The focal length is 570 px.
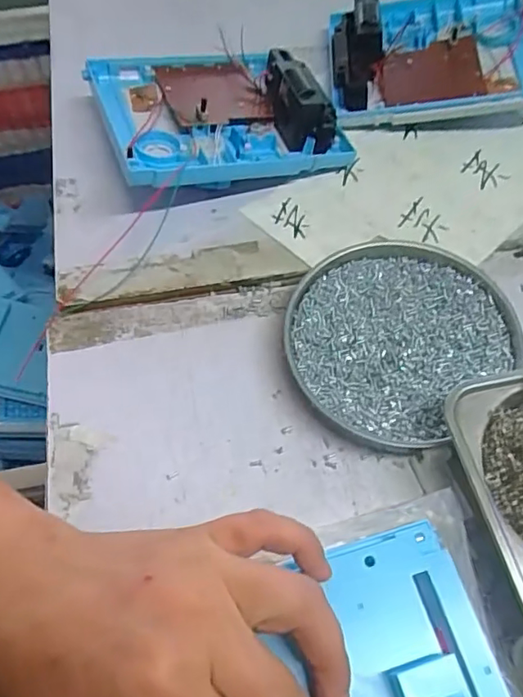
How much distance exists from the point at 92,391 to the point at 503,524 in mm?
238

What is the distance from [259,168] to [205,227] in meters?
0.055

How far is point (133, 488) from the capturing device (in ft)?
1.027

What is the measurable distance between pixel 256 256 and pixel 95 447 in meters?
0.159

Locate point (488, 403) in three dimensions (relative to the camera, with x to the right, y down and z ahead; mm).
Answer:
(118, 29, 293)

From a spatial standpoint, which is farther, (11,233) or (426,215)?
(11,233)

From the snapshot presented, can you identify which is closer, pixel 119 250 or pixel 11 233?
pixel 119 250

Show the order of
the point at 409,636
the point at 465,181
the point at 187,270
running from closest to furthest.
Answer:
the point at 409,636
the point at 187,270
the point at 465,181

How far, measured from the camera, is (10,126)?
108.6 centimetres

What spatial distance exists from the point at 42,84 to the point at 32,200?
11.20 inches

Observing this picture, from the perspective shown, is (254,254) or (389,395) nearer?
(389,395)

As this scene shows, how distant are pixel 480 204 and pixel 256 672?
344mm

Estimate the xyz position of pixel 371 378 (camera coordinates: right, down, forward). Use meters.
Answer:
(0.066, 0.018, 0.340)

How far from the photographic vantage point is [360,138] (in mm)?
451

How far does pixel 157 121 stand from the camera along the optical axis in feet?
1.347

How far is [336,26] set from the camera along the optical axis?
1.600 ft

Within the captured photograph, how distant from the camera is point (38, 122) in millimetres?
1083

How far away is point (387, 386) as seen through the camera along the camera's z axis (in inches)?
13.21

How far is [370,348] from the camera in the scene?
34.8 centimetres

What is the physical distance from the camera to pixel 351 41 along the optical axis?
455 millimetres

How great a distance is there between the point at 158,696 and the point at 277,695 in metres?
0.043

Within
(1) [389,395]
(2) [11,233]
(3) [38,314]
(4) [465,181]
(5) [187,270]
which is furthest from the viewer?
(2) [11,233]

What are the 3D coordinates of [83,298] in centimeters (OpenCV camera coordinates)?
(-11.3, -3.1, 36.6)
